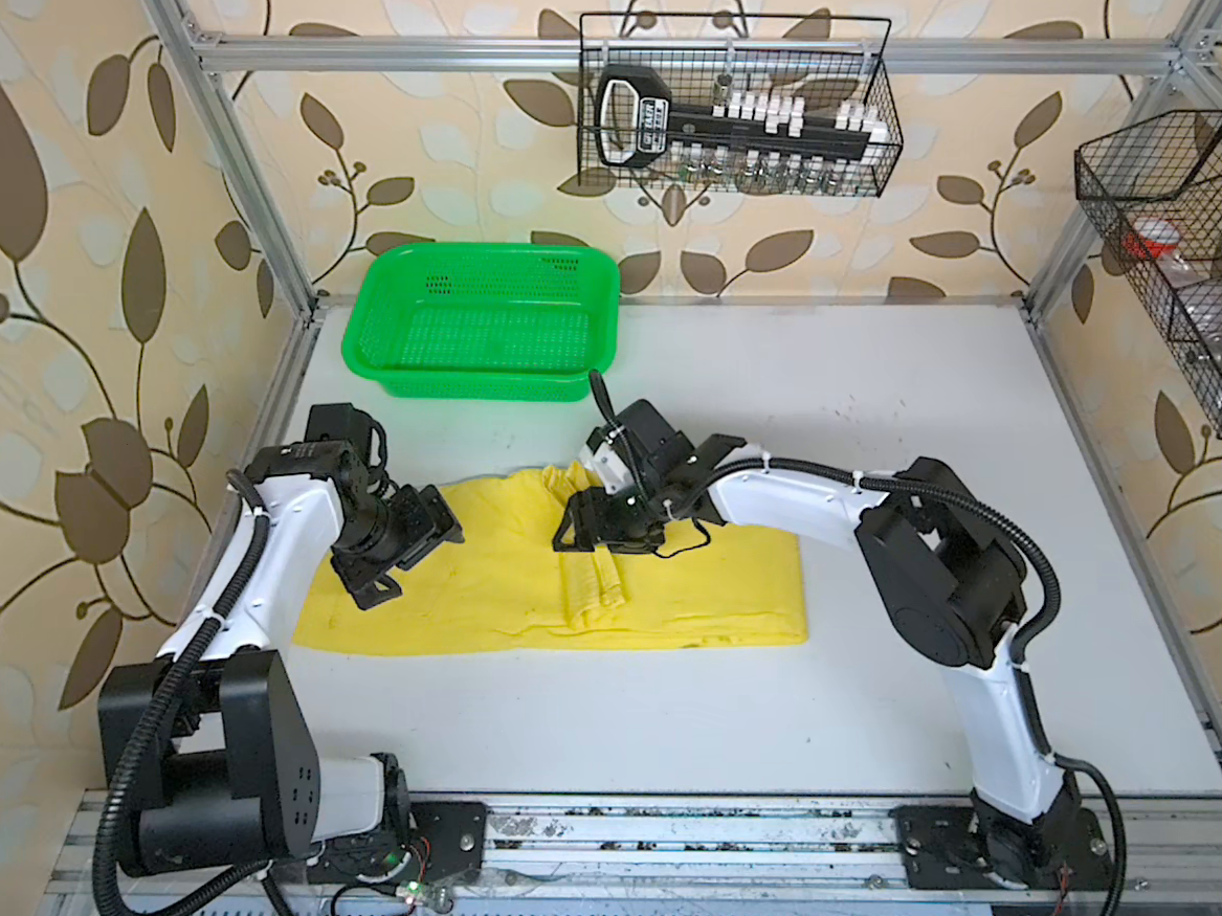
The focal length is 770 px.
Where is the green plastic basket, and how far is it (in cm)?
(434, 319), 120.5 cm
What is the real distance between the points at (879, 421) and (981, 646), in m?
0.569
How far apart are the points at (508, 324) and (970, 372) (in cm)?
70.2
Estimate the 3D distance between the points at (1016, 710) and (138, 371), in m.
0.932
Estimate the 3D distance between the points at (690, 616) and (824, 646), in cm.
15.9
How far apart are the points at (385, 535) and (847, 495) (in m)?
0.423
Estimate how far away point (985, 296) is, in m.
1.259
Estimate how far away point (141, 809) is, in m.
0.418
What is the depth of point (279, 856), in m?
0.428
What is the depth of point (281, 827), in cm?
42.4
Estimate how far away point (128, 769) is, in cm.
38.0
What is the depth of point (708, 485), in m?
0.690
